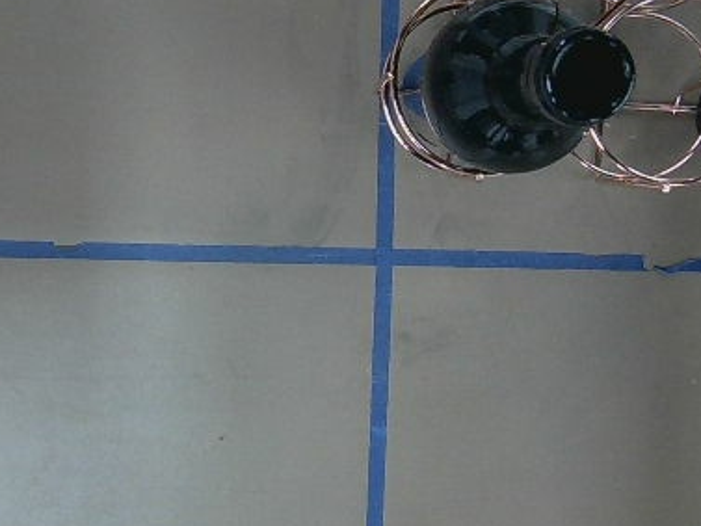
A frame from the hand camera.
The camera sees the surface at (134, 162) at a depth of 19.4 in.
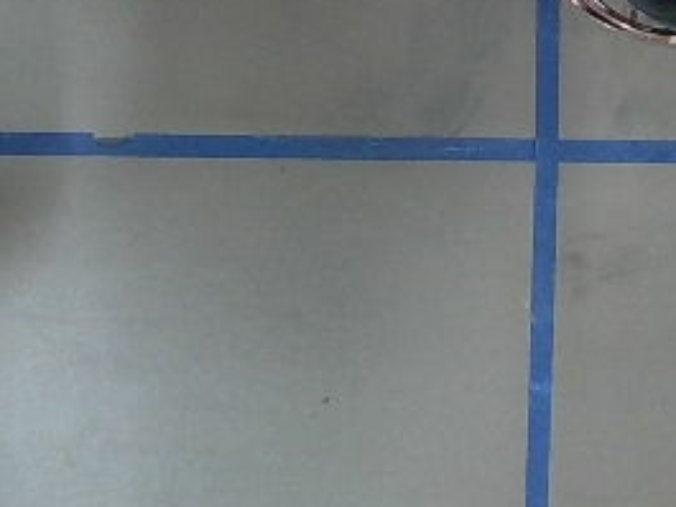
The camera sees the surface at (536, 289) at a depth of 20.0 in.
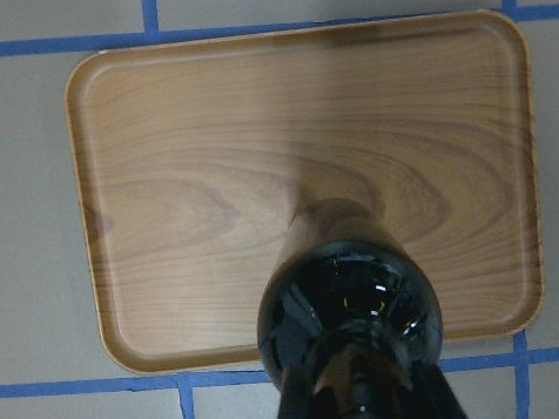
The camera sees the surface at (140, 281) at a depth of 15.5 in.
